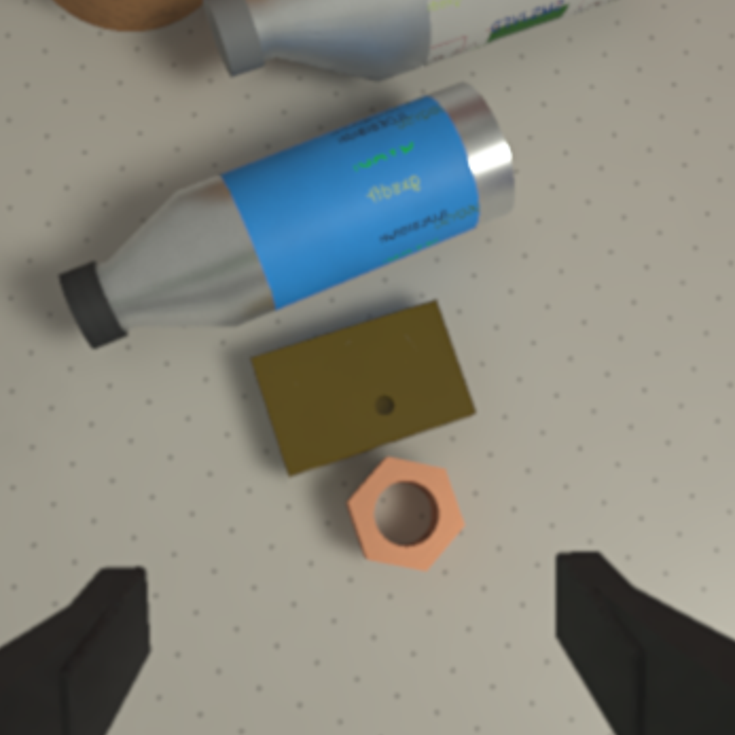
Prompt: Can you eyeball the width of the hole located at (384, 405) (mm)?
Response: 8 mm

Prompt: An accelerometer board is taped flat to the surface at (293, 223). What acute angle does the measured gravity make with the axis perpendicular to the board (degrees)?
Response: 15°

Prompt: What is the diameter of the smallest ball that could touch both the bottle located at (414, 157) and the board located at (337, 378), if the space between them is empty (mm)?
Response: 13 mm

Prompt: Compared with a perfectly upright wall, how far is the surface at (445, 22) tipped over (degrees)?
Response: 26°

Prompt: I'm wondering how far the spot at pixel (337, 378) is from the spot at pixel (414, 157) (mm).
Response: 86 mm

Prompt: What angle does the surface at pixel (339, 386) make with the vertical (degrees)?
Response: 90°

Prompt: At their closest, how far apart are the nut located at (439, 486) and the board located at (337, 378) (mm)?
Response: 5 mm

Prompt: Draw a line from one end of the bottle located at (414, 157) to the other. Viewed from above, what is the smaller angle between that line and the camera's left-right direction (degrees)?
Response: 24°

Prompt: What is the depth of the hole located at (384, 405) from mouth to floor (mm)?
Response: 5 mm

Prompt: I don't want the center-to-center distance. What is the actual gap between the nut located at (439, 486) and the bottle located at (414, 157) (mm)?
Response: 67 mm

